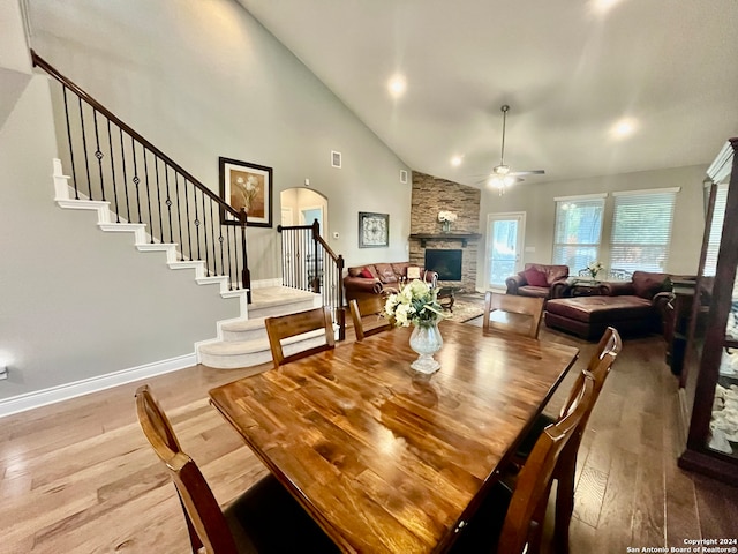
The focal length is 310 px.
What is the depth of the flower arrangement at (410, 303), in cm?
141.8
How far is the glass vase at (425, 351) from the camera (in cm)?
145.9
